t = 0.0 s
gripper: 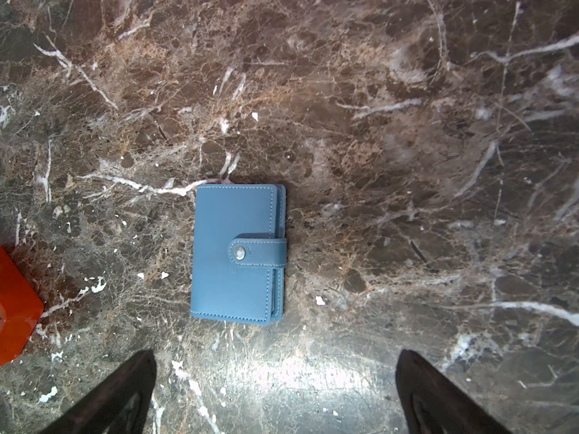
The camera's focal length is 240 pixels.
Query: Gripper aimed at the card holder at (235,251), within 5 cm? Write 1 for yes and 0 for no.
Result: 1
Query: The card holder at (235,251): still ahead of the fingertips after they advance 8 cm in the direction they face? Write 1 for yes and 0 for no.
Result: 1
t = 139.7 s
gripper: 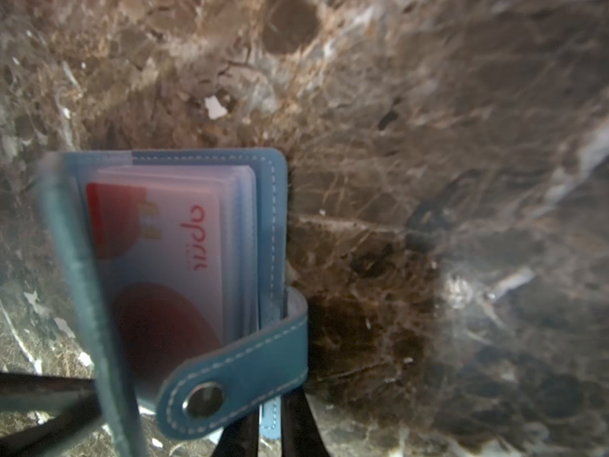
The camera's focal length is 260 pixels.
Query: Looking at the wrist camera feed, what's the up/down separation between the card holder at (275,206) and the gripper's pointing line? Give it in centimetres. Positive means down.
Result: -5.9
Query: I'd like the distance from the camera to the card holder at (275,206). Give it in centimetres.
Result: 8.0
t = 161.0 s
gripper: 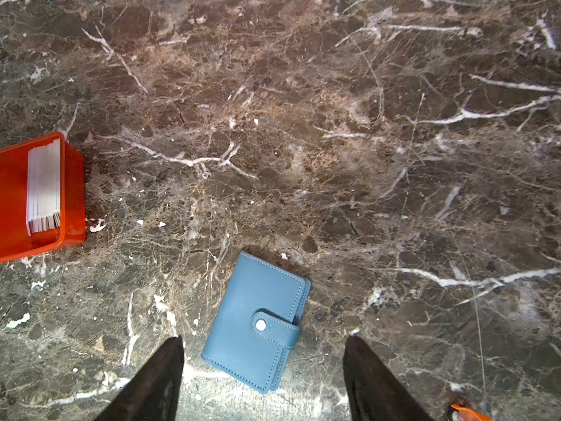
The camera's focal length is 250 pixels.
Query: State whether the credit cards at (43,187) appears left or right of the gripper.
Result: left
